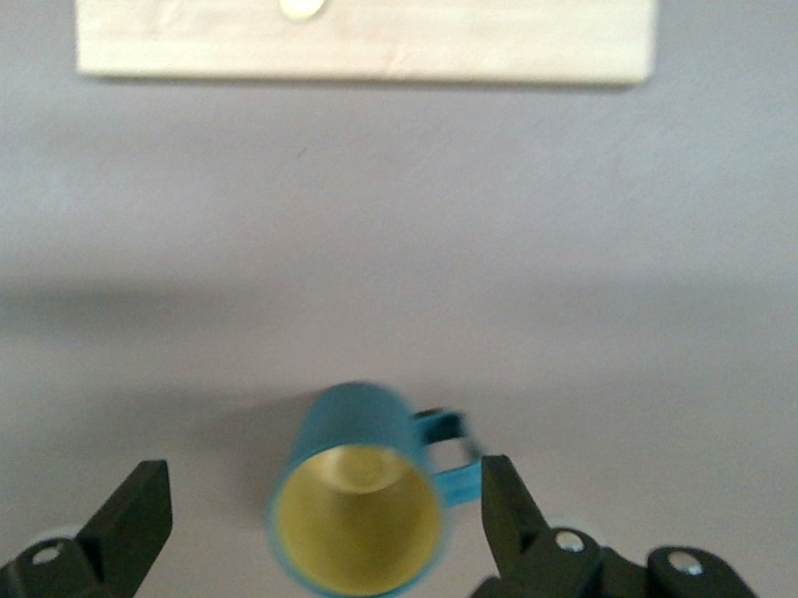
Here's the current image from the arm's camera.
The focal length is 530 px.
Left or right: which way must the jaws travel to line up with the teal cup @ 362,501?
Right
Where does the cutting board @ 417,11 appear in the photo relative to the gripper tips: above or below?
Above
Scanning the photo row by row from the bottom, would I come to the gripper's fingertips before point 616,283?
Yes
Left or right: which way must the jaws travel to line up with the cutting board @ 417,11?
Right
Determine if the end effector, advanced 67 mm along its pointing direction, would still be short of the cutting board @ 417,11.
Yes
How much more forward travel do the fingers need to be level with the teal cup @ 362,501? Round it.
6 in
